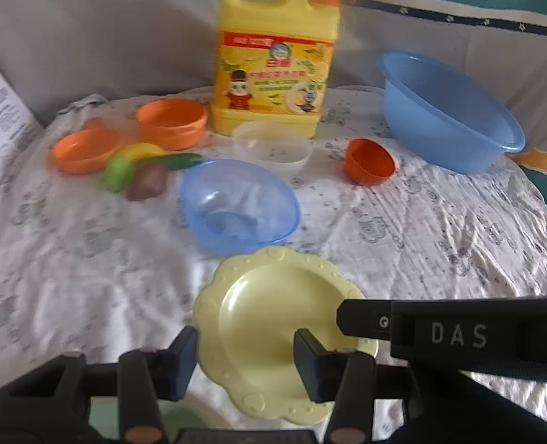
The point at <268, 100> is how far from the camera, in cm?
42.4 cm

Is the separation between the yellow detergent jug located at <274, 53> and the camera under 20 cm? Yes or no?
No

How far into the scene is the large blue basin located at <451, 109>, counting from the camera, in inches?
22.8 in

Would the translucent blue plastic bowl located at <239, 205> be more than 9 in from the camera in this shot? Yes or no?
Yes

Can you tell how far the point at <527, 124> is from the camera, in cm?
59.5 cm

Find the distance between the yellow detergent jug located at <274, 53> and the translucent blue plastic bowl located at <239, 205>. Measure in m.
0.194 m

